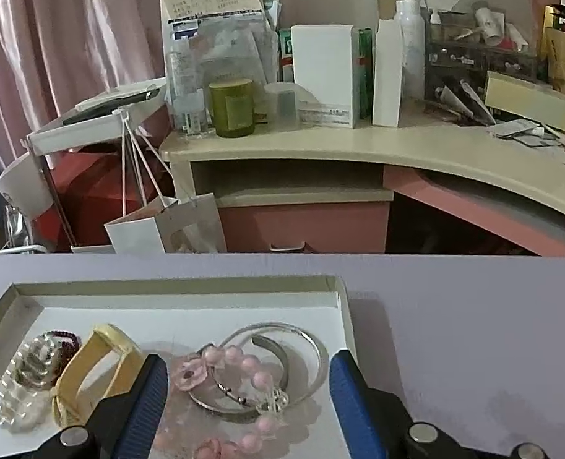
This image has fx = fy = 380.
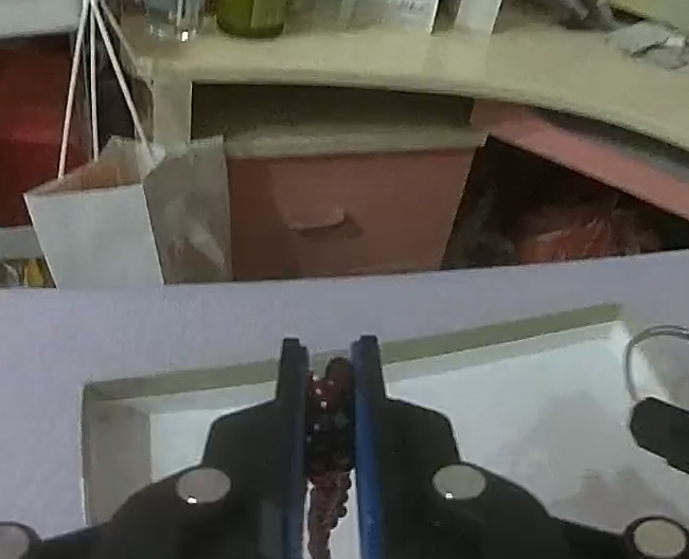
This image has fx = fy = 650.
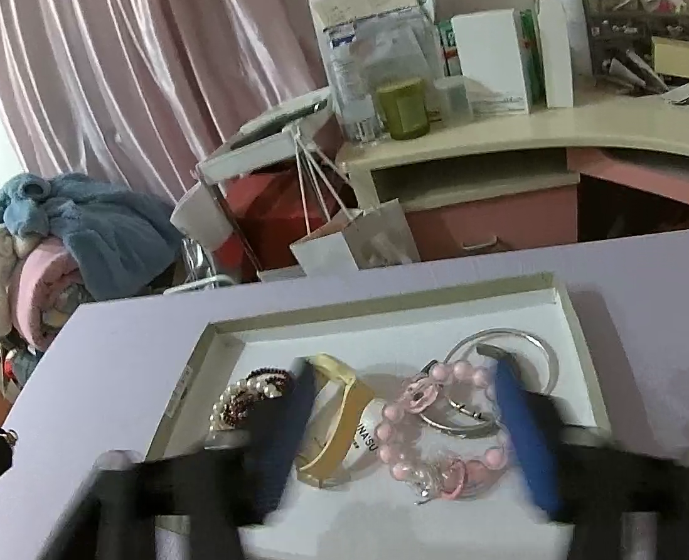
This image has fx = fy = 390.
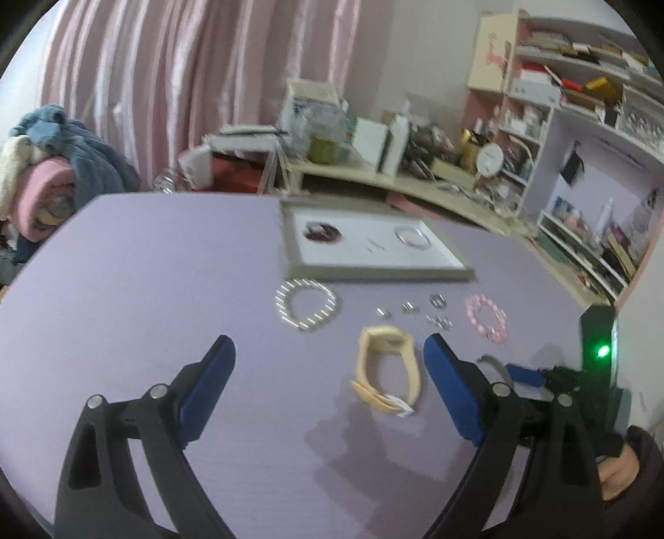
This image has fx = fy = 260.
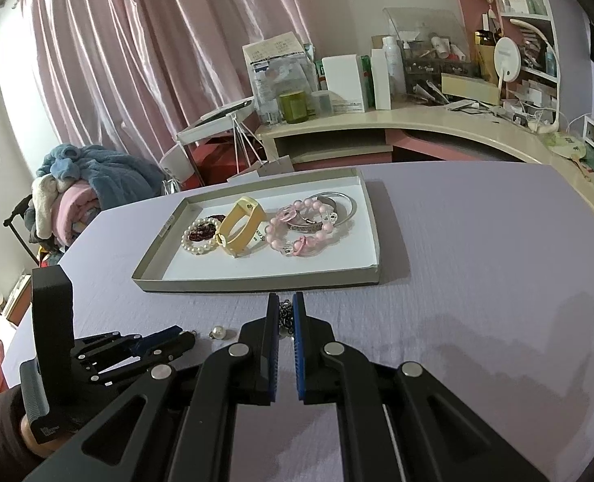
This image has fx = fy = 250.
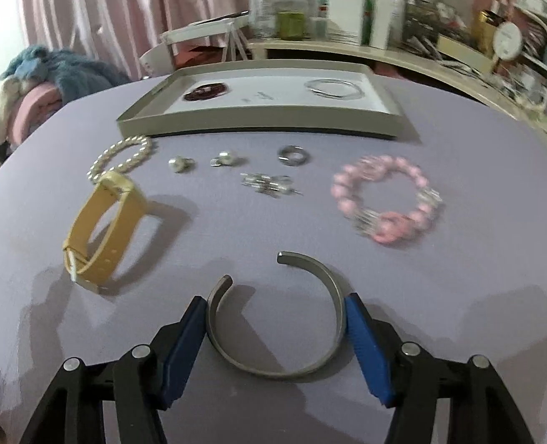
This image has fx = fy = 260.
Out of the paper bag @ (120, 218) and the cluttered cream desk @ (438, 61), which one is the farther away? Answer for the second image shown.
the cluttered cream desk
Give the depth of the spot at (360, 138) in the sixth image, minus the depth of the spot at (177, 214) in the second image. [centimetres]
-39.9cm
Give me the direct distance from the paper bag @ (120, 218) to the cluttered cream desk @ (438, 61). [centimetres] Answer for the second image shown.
36.7cm
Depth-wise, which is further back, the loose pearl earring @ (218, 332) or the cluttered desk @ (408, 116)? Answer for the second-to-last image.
the cluttered desk
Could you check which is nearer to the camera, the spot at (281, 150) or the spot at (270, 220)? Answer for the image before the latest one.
the spot at (270, 220)
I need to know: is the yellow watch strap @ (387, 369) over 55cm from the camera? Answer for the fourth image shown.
no
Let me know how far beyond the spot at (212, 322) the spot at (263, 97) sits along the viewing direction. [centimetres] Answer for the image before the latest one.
42.7cm
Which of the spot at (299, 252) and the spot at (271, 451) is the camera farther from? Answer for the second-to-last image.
the spot at (299, 252)
